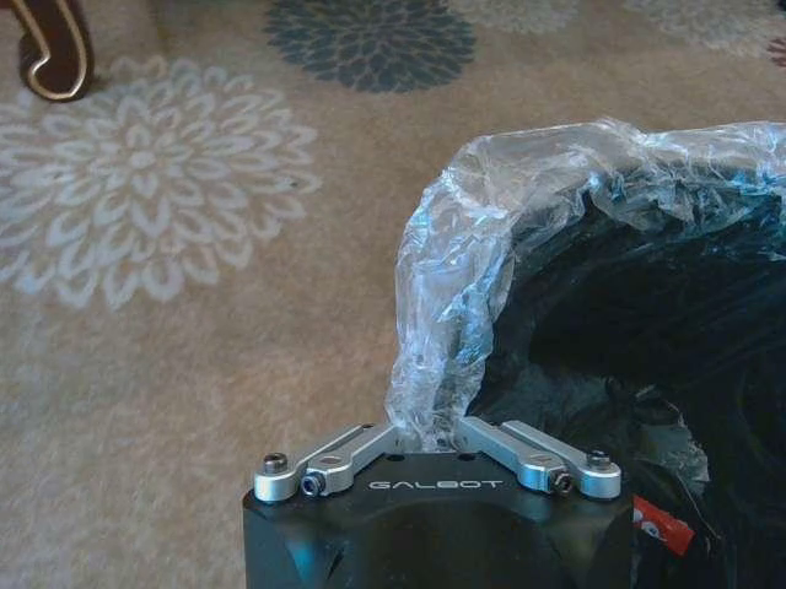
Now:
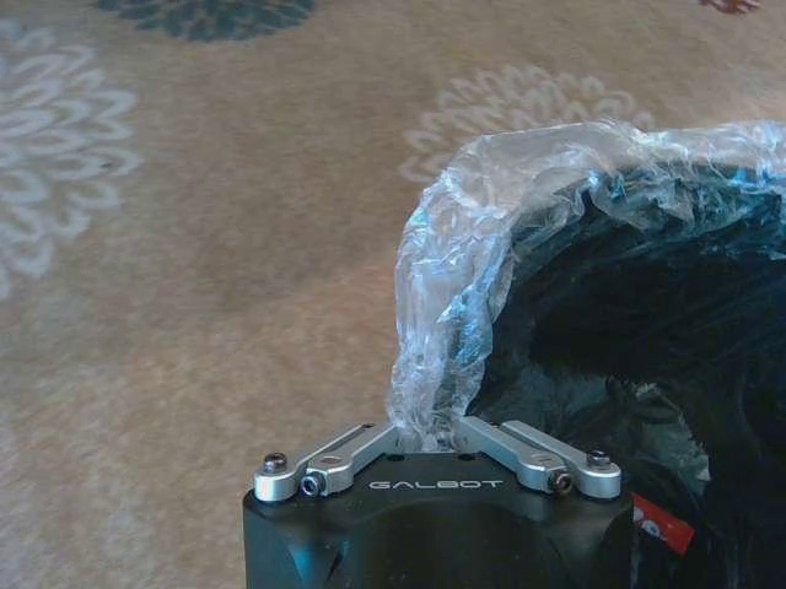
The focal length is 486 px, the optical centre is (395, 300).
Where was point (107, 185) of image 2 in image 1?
[295, 200]
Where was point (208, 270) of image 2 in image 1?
[378, 279]
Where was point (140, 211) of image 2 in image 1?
[321, 224]
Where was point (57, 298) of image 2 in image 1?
[255, 288]
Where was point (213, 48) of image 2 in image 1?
[378, 98]
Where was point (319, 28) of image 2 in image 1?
[466, 88]
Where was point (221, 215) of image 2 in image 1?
[388, 234]
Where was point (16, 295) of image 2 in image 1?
[223, 282]
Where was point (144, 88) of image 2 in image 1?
[323, 126]
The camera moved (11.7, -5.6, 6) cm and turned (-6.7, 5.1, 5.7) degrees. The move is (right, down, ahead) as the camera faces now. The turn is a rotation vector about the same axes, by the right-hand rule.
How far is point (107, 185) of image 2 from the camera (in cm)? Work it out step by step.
Match in image 1: (295, 200)
Lens distortion: small
Without the rotation = (295, 200) rotated by (6.7, -5.1, -5.7) degrees = (232, 149)
Parallax in x = 232 - 107 = 125 px
Pixels from centre = 232 - 395 = -163 px
Depth = (focal length · move right - pixels from centre · move ahead) / parallax = (486 · 11.7 - (-163) · 6) / 125 = (5686.2 - (-978)) / 125 = 6664.2 / 125 = 53.3 cm
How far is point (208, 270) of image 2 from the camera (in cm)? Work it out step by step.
Match in image 1: (378, 279)
Lens distortion: small
Without the rotation = (378, 279) rotated by (6.7, -5.1, -5.7) degrees = (329, 225)
Parallax in x = 329 - 208 = 121 px
Pixels from centre = 329 - 395 = -66 px
Depth = (focal length · move right - pixels from centre · move ahead) / parallax = (486 · 11.7 - (-66) · 6) / 121 = (5686.2 - (-396)) / 121 = 6082.2 / 121 = 50.3 cm
